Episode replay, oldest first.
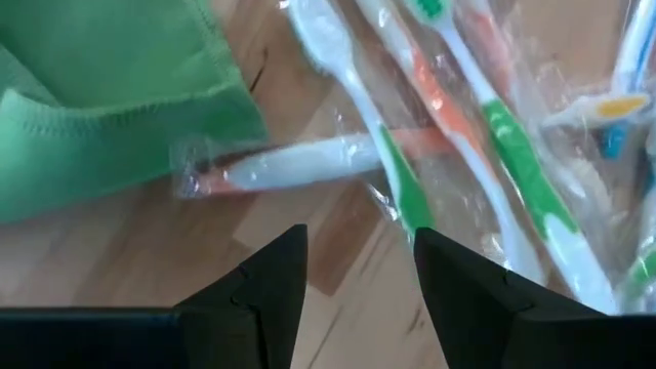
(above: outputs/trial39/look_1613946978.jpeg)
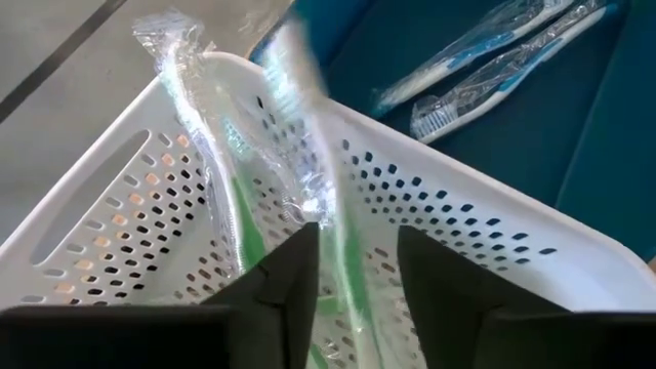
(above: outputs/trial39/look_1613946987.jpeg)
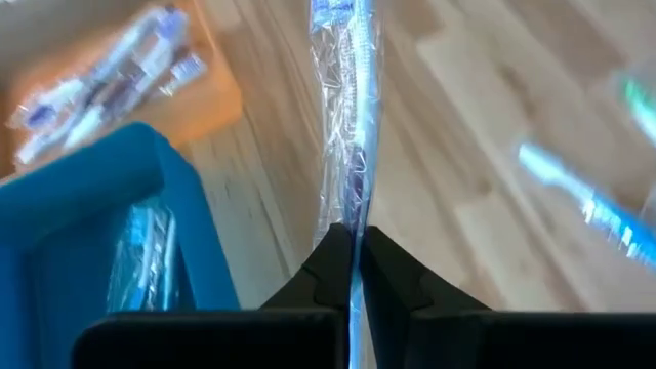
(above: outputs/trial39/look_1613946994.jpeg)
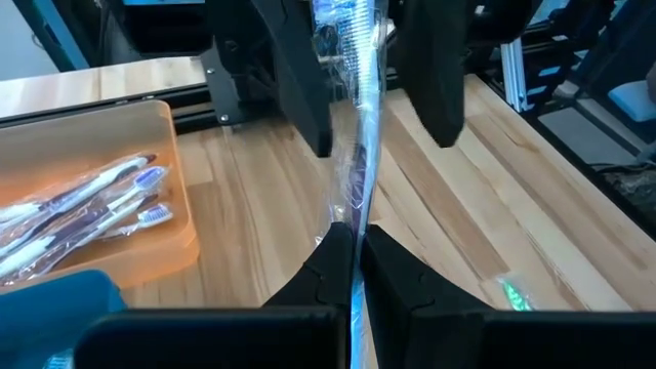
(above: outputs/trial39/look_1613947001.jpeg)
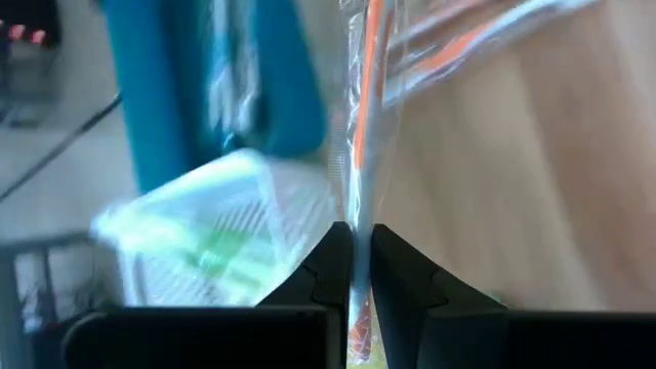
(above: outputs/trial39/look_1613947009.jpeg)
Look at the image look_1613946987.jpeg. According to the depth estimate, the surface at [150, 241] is 16.3 cm from the camera.
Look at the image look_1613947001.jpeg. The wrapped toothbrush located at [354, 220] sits 9.9 cm from the camera.
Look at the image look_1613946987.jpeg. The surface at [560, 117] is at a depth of 21.4 cm.
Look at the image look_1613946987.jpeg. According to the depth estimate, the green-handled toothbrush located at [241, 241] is 12.5 cm from the camera.
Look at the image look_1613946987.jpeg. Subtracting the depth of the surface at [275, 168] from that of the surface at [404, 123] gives 7.5 cm.
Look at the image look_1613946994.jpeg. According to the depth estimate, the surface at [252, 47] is 32.5 cm from the camera.
